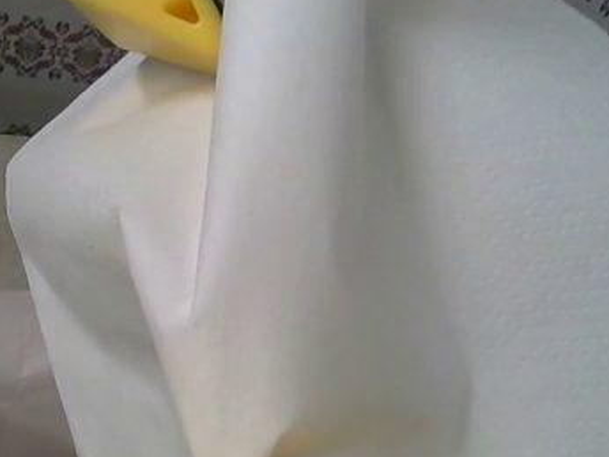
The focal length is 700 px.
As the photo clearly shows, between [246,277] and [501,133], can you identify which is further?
[501,133]

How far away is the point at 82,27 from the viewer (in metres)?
0.702

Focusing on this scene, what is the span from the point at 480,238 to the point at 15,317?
0.210m

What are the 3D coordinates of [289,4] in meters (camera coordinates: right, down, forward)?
(-0.002, -0.032, 0.102)

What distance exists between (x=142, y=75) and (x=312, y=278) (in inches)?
2.85

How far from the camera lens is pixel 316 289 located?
95 millimetres

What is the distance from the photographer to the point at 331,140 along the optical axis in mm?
101

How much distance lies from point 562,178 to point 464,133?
17 mm

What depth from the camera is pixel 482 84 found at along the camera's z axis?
0.128m

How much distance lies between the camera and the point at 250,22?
0.332ft

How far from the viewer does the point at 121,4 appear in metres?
0.125

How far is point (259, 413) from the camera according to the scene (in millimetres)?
87

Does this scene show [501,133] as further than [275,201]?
Yes

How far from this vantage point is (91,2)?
12.5 centimetres

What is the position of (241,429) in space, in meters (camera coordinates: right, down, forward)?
(-0.008, 0.026, 0.087)

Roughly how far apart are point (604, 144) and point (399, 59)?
0.036 metres
